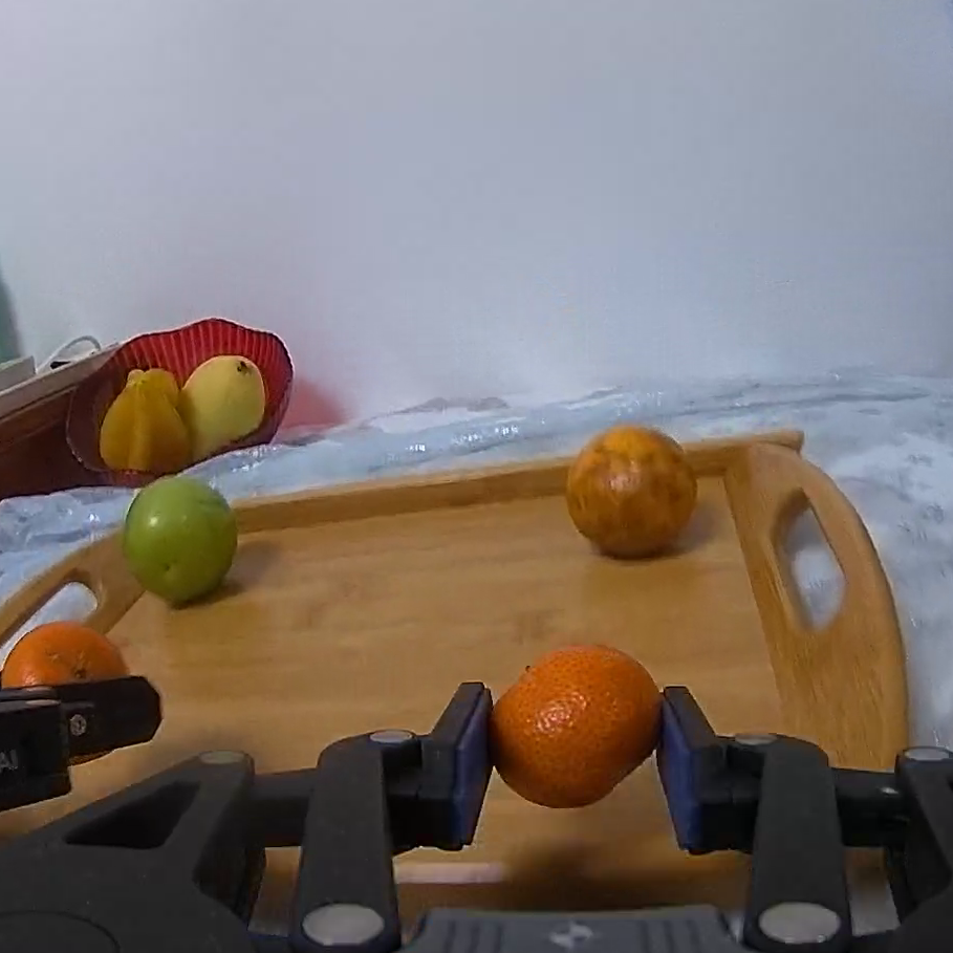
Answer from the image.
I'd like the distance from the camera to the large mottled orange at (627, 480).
30.0 cm.
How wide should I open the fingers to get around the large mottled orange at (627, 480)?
5.1 cm
